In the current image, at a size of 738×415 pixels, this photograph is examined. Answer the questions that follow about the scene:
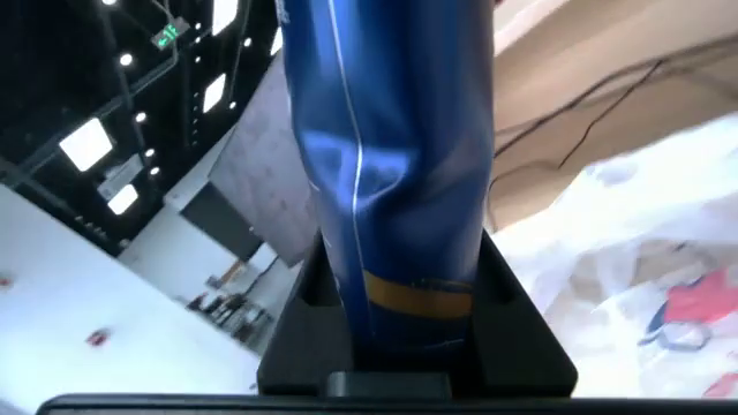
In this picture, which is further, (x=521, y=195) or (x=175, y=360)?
(x=175, y=360)

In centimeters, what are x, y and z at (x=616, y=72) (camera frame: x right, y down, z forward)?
(29.6, -16.5, 44.8)

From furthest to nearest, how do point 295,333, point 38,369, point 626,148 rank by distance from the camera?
1. point 38,369
2. point 626,148
3. point 295,333

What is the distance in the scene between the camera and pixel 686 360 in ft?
0.727

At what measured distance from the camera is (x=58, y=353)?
8.733 feet

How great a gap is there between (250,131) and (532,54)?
478 millimetres

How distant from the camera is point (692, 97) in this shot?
35.6 centimetres

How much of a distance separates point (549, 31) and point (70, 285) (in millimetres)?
3440

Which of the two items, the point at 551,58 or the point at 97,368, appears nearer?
the point at 551,58

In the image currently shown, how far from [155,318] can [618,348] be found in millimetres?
3370

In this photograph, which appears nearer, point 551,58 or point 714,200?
point 714,200

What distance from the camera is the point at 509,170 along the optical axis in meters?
0.545

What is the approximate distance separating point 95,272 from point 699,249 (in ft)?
11.517

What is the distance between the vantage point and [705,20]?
371 mm

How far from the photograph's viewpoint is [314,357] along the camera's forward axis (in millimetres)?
70

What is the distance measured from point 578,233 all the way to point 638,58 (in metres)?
0.266

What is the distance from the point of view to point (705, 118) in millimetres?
335

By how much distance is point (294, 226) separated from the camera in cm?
78.1

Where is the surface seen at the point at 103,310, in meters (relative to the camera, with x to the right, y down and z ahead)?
(-1.996, 0.757, 2.831)

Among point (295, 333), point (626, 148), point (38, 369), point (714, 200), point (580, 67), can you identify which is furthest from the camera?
point (38, 369)

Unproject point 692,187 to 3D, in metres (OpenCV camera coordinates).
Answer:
(0.210, -0.015, 0.244)

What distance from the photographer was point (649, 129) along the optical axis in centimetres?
38.0

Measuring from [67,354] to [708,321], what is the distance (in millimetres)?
3532
